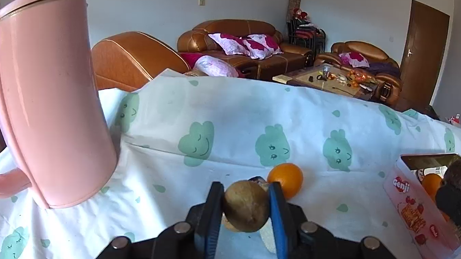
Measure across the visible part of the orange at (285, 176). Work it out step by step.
Physical size ≈ 3.5 cm
Endpoints: (275, 166), (299, 190)
Size in pixels = sqrt((299 - 275)^2 + (190 - 166)^2) = 34 px
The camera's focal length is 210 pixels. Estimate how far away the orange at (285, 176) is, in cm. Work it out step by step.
Distance = focal length * physical size / size in pixels = 210 * 3.5 / 34 = 21.6 cm
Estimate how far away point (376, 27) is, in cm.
312.5
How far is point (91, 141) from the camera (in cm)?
17.7
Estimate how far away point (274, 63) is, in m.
2.48
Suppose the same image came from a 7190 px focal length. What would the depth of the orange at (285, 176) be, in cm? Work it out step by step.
Distance = focal length * physical size / size in pixels = 7190 * 3.5 / 34 = 740.1 cm
